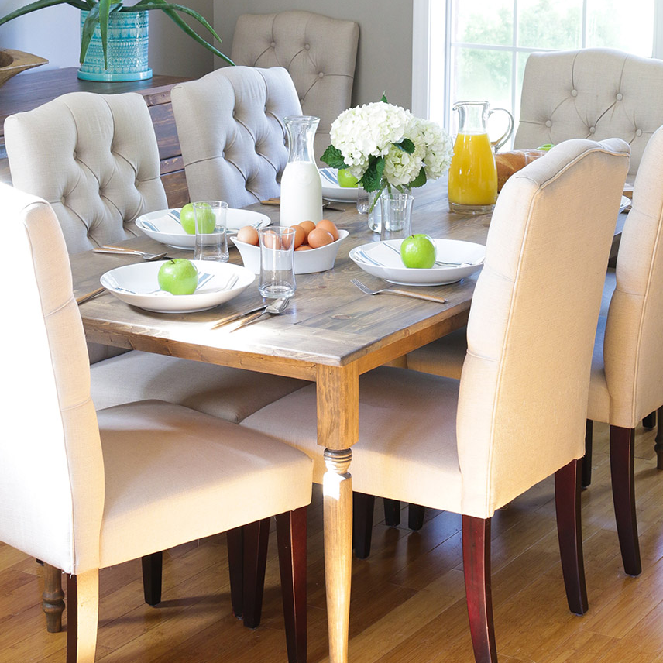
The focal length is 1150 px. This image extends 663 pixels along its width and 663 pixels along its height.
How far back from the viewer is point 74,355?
1.67 meters

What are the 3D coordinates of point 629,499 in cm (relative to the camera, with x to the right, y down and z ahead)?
(63, 36, 244)

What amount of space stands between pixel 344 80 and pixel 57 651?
2.56m

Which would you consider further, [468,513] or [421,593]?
[421,593]

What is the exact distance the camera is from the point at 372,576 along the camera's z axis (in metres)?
2.50

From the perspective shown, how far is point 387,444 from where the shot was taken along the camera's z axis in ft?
6.70

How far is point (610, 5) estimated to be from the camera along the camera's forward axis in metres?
3.74

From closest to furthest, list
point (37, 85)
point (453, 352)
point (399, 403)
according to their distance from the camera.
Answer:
point (399, 403), point (453, 352), point (37, 85)

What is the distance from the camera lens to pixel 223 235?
2.30m

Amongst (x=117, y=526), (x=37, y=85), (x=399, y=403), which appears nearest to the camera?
(x=117, y=526)

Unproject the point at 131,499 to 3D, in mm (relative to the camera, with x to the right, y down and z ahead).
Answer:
(-311, 262, 1796)

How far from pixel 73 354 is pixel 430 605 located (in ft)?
3.46

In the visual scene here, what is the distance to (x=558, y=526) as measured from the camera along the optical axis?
2.27 metres

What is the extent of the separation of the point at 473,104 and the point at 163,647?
4.58 feet

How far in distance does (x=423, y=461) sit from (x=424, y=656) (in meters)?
0.43

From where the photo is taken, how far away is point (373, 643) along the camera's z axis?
222cm

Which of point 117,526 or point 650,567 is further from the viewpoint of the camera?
point 650,567

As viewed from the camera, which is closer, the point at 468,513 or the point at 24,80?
the point at 468,513

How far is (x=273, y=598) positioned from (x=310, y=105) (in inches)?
91.3

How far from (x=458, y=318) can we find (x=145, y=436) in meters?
0.59

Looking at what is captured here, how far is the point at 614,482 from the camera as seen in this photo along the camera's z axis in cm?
247

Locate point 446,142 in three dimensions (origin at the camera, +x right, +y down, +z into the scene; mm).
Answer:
(253, -415, 2524)

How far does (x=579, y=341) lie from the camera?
2.10m
